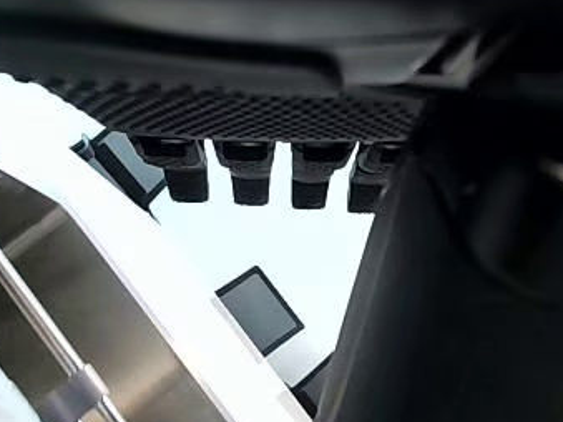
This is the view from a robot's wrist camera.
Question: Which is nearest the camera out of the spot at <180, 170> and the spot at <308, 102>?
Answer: The spot at <308, 102>

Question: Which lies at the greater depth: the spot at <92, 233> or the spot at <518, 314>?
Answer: The spot at <92, 233>

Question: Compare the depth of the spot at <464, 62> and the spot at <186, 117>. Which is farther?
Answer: The spot at <186, 117>

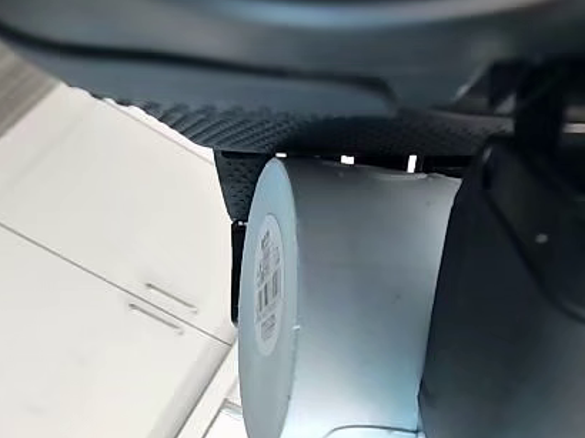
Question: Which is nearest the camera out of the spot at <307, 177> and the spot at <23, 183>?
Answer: The spot at <307, 177>

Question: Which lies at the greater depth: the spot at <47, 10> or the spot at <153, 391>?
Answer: The spot at <153, 391>

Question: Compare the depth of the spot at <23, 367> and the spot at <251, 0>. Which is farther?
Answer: The spot at <23, 367>

